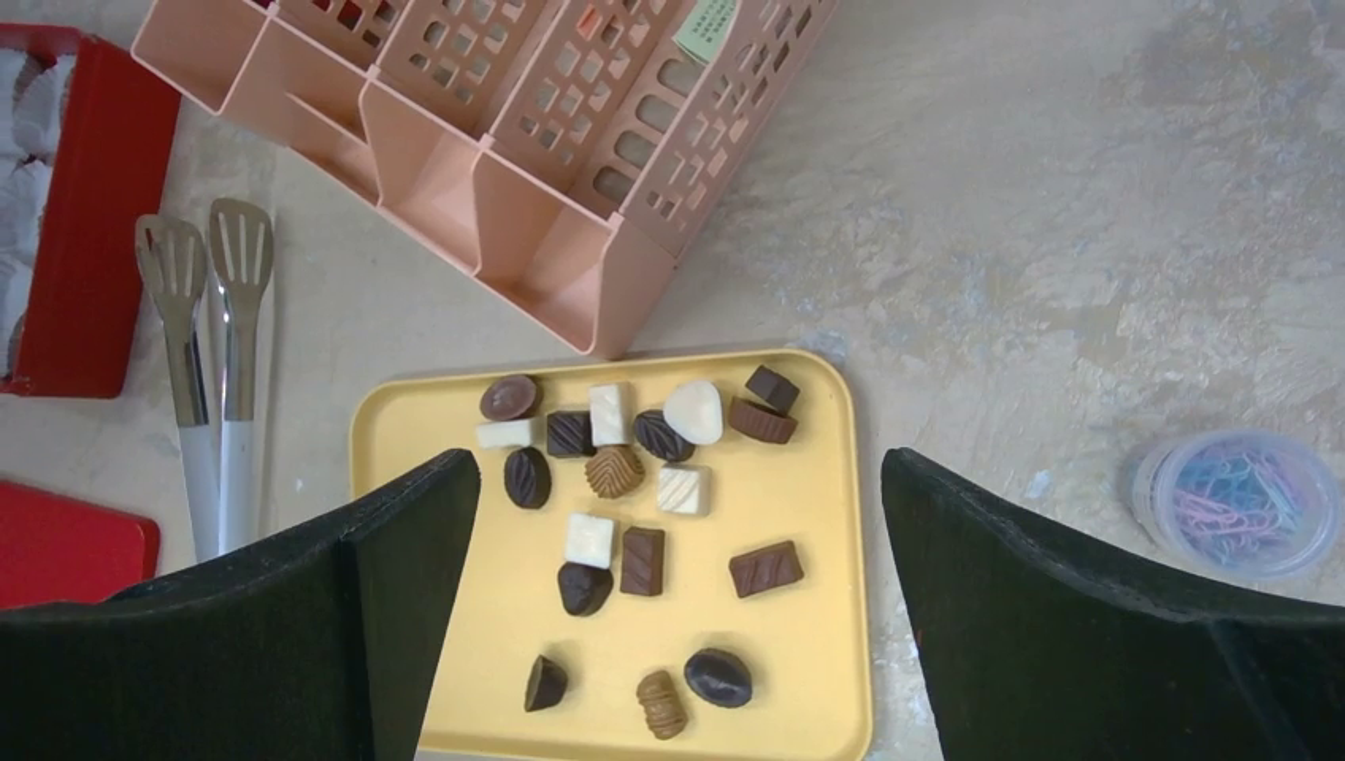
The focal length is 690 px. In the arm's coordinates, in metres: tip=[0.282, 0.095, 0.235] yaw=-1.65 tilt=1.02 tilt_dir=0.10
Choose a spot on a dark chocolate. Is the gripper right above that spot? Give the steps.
Dark chocolate: pixel (716, 673)
Going straight down, the gripper lands at: (805, 461)
Gap right in the image ≈ -0.045 m
Gap up in the image ≈ -0.107 m
Image right, in the arm's axes = (cos(yaw), sin(yaw)) = (cos(-1.65), sin(-1.65)) = (-0.079, -0.997)
Image up, in the arm's axes = (-sin(yaw), cos(yaw)) = (0.997, -0.079)
Move = gap right * image right + gap up * image up = -0.045 * (-0.079, -0.997) + (-0.107) * (0.997, -0.079) = (-0.103, 0.053) m
New position = tip + move = (0.282, 0.095) + (-0.103, 0.053) = (0.179, 0.148) m
Distance to move = sqrt((-0.103)^2 + 0.053^2) = 0.116 m
Lined up (within 0.02 m)? 0.116 >= 0.02, so no
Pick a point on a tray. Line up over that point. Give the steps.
Tray: pixel (787, 487)
Going straight down, the gripper lands at: (805, 461)
Gap right in the image ≈ -0.009 m
Gap up in the image ≈ -0.014 m
Image right, in the arm's axes = (cos(yaw), sin(yaw)) = (cos(-1.65), sin(-1.65)) = (-0.079, -0.997)
Image up, in the arm's axes = (-sin(yaw), cos(yaw)) = (0.997, -0.079)
Move = gap right * image right + gap up * image up = -0.009 * (-0.079, -0.997) + (-0.014) * (0.997, -0.079) = (-0.013, 0.010) m
New position = tip + move = (0.282, 0.095) + (-0.013, 0.010) = (0.269, 0.105) m
Distance to move = sqrt((-0.013)^2 + 0.010^2) = 0.016 m
Lined up to begin with (within 0.02 m)? 0.016 < 0.02, so yes
